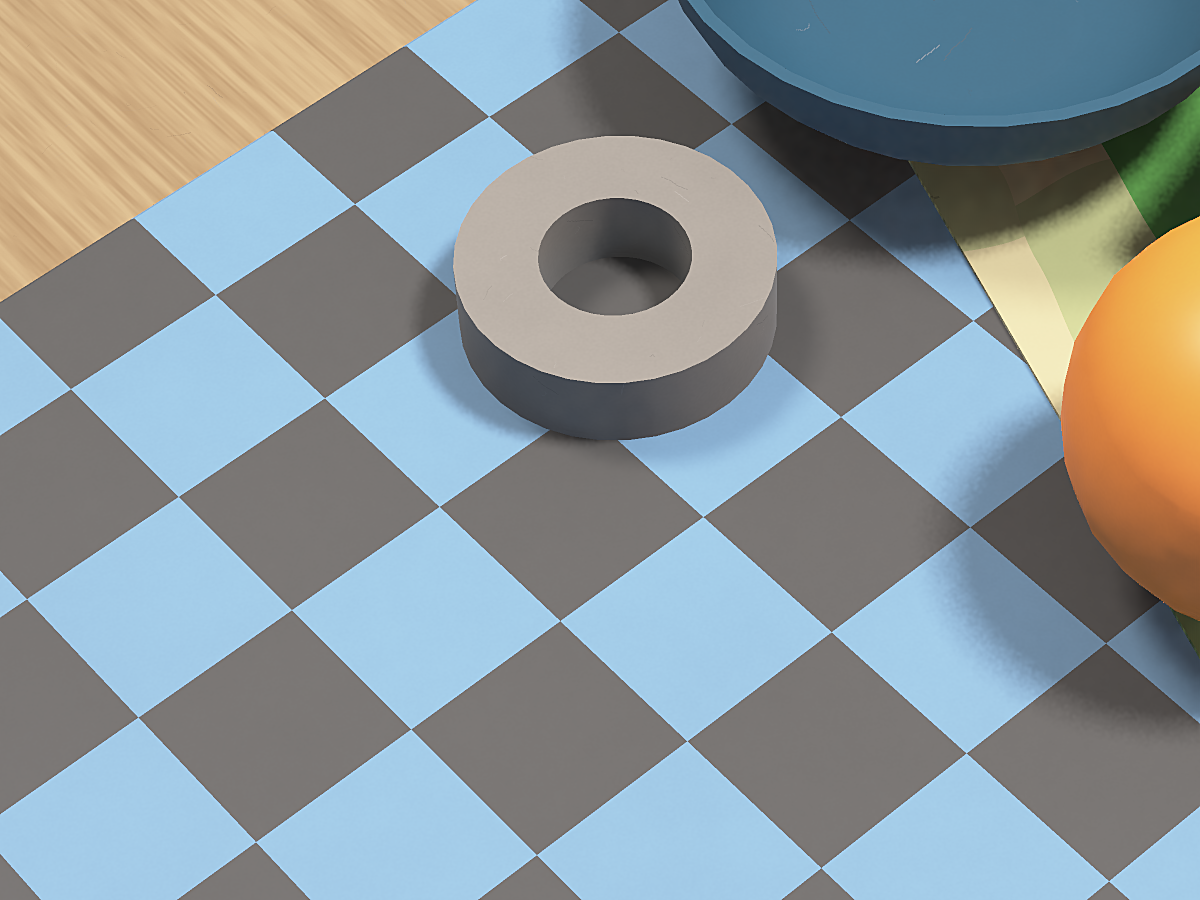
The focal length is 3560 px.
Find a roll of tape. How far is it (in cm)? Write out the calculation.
Location: (628, 353)
Endpoints: (455, 287), (776, 287)
Size in the image = 776 - 455 = 321 px
Physical size ≈ 6.6 cm
Distance from the camera = focal length * physical size / size in the image = 3560 * 6.6 / 321 = 73.2 cm
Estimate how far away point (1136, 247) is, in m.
0.76
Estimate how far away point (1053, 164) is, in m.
0.77
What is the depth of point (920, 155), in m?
0.74
